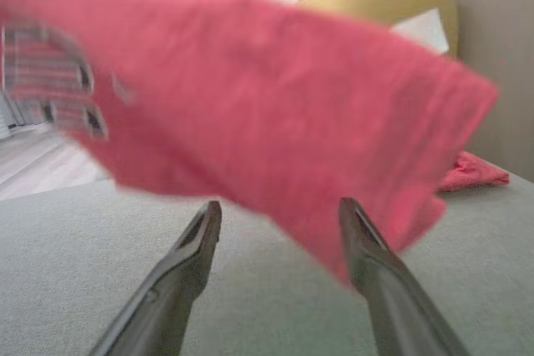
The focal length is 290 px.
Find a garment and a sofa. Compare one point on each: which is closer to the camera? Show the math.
Garment: at (472, 171), depth: about 32.9 cm
Sofa: at (15, 280), depth: about 27.3 cm
Comparison: 27.3 < 32.9
Closer: sofa
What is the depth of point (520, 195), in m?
0.33
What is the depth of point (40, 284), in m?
0.27
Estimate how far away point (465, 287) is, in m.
0.23
